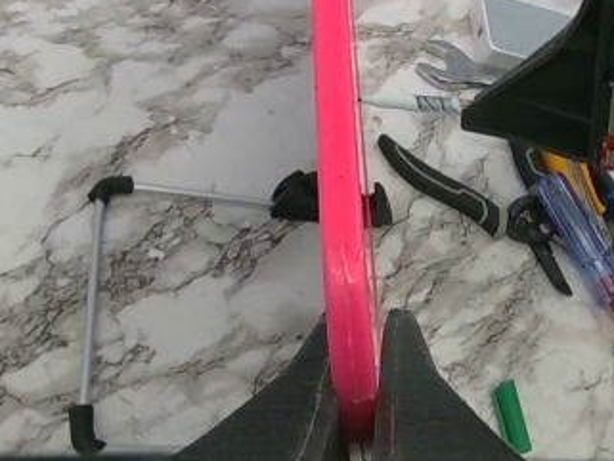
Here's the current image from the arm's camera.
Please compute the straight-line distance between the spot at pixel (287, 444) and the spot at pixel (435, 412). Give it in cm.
Just about 2.0 cm.
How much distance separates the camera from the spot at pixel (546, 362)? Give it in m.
Maybe 0.452 m.
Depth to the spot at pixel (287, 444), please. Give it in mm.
84 mm.
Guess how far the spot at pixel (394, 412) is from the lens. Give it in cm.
The camera is 9.3 cm from the spot at pixel (394, 412).
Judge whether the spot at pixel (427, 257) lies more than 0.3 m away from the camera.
yes
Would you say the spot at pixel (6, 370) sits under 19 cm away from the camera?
no
